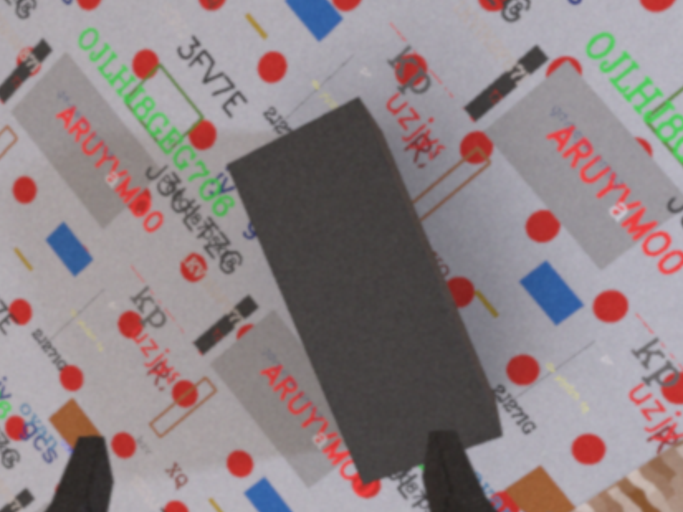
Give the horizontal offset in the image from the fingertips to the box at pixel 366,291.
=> Approximately 1.8 in right.
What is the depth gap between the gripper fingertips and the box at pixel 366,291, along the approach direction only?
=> Around 6.8 in to go.
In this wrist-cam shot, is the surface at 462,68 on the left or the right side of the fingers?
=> Confirmed: right.
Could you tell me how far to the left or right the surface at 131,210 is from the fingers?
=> Estimate: 3.0 in left.
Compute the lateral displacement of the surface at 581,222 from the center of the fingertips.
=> Maybe 6.4 in right.
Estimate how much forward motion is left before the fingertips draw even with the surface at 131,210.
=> Something like 12.0 in.
